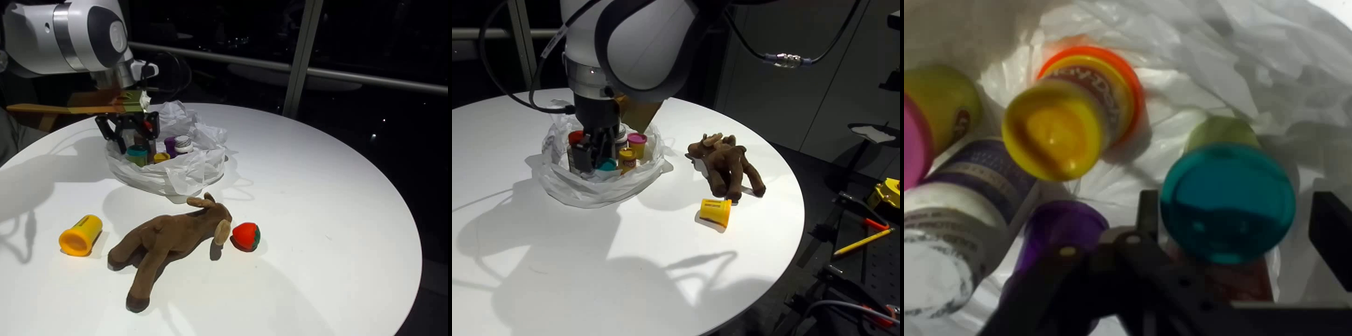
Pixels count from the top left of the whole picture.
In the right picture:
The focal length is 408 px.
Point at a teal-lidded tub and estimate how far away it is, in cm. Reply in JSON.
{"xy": [1226, 205], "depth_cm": 15.0}
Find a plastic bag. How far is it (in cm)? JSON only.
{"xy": [1204, 10], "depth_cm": 13.2}
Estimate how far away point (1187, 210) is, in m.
0.15
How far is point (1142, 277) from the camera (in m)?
0.10
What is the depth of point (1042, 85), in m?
0.15
